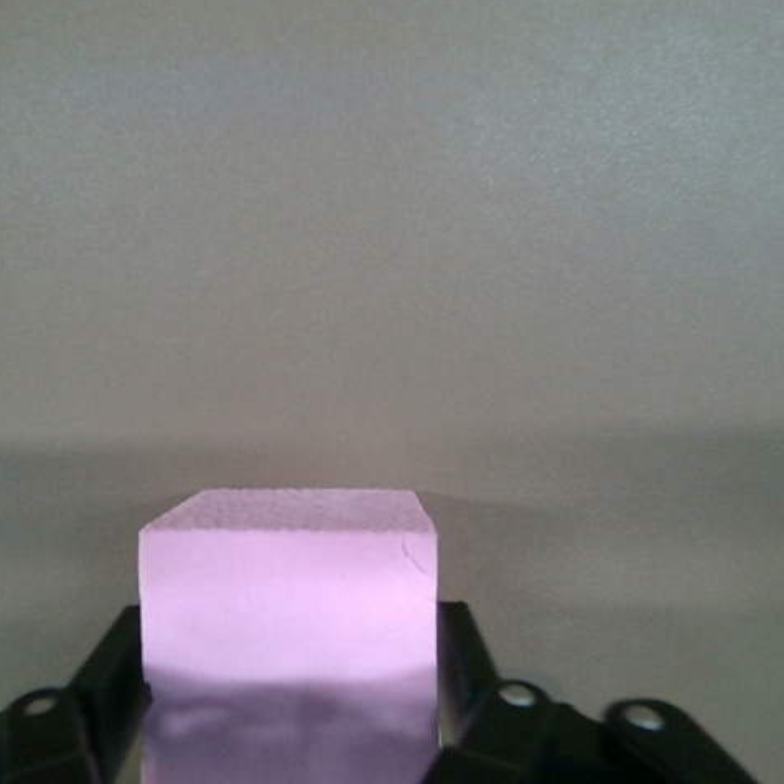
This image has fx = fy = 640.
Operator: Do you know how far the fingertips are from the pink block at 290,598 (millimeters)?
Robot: 43 millimeters
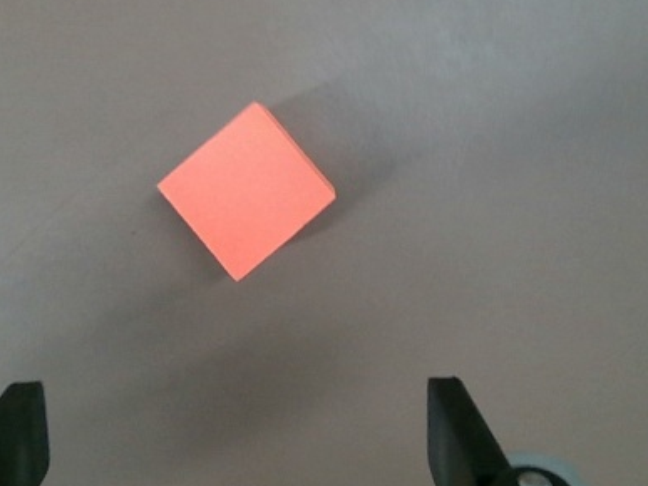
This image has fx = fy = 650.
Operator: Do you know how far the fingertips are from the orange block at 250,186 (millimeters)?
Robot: 142 millimeters
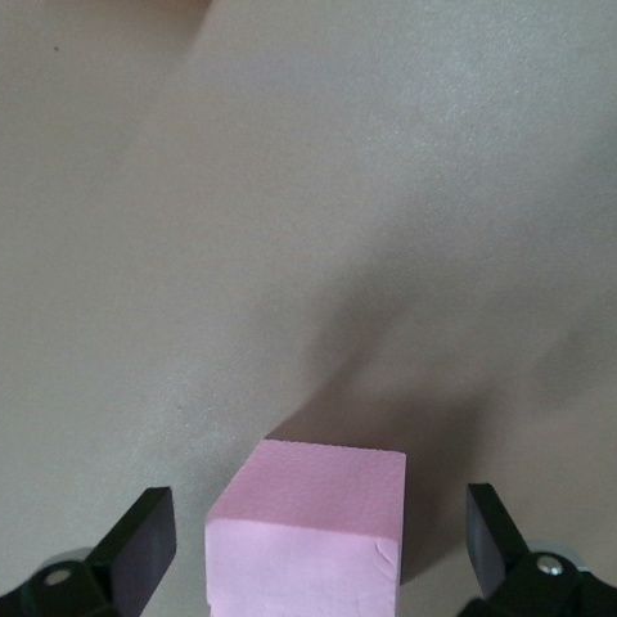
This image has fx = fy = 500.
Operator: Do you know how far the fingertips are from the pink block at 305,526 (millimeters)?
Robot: 31 millimeters
